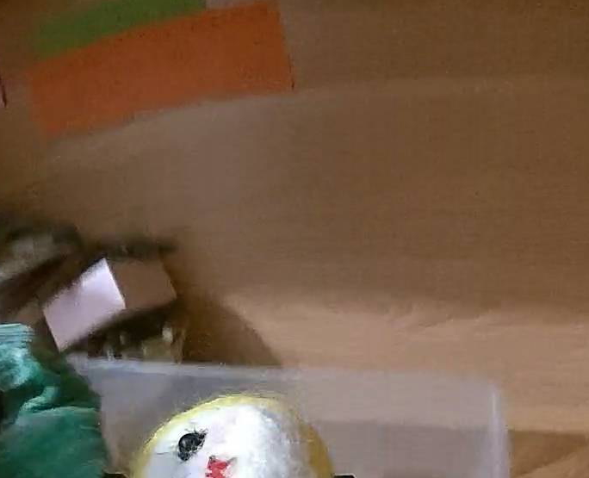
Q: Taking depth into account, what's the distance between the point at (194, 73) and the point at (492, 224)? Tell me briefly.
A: The point at (492, 224) lies at a distance from the point at (194, 73) of about 21.6 cm.
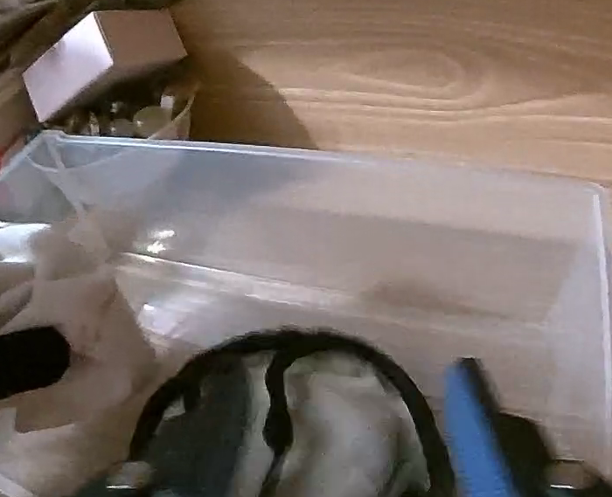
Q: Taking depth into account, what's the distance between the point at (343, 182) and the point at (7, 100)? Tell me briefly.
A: The point at (7, 100) lies at a distance from the point at (343, 182) of about 21.8 cm.
